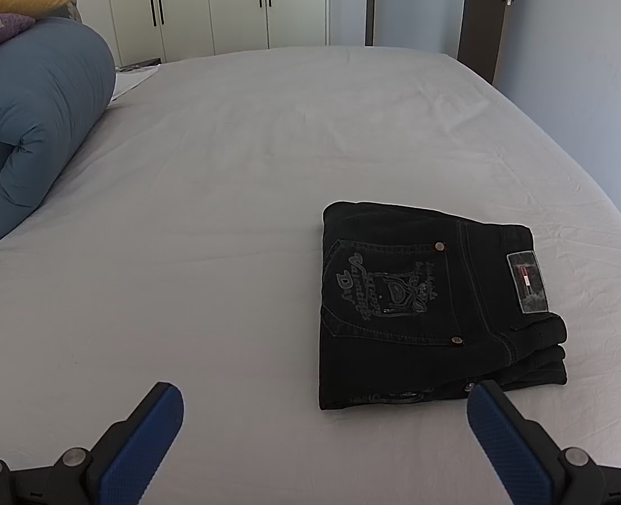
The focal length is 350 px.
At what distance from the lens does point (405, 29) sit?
2635mm

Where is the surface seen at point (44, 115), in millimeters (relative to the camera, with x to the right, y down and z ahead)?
(-572, -310, 539)

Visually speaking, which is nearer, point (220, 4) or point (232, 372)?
point (232, 372)

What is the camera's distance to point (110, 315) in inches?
14.90

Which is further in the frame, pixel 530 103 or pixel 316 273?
pixel 530 103

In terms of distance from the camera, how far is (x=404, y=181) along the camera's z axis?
0.531m

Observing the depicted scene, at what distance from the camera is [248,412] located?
0.286 m

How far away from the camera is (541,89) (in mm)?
1571

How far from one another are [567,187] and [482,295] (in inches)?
15.44

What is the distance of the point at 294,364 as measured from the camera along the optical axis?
0.321m

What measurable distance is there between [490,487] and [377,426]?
0.116 m

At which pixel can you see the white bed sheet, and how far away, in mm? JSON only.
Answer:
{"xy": [223, 185], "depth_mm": 556}

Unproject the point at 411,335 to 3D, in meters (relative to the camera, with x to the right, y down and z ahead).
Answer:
(0.091, 0.074, 0.295)

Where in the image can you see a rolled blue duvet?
(3,140)

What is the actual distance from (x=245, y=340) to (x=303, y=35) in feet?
8.324

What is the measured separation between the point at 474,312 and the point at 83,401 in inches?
16.69

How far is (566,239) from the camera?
414 millimetres

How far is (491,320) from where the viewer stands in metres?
0.298

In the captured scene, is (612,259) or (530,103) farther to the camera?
(530,103)
